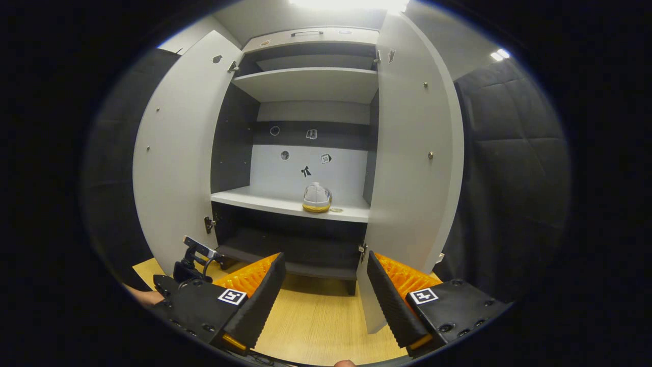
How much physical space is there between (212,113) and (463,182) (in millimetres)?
1203

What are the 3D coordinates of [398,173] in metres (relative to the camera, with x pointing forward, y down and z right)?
(0.220, -0.024, 0.104)

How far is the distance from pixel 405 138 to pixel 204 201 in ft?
1.63

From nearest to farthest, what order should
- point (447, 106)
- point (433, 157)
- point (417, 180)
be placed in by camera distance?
point (447, 106) → point (433, 157) → point (417, 180)

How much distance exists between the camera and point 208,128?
0.33 meters

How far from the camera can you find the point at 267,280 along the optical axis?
0.09m

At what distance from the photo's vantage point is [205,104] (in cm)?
28.2

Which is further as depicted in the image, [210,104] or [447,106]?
[210,104]

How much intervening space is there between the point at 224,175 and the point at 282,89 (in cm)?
39.5

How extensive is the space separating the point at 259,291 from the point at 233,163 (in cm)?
54.4

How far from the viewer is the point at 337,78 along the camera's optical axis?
0.39 meters

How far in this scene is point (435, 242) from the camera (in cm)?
11.0

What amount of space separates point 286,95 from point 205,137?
0.36m

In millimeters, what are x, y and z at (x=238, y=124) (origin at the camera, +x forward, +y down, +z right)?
(473, -255, -317)

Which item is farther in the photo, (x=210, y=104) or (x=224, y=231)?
(x=224, y=231)

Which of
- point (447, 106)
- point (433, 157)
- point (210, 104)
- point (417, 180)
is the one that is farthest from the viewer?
point (210, 104)

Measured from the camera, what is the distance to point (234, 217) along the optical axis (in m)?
0.52

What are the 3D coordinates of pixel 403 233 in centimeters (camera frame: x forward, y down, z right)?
(17.7, 6.3, 9.3)

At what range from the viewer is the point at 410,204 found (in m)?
0.17

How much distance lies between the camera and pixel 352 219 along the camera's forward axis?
374 millimetres

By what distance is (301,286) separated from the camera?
0.44 m

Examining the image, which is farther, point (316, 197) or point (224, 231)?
point (224, 231)

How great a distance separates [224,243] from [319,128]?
0.59m
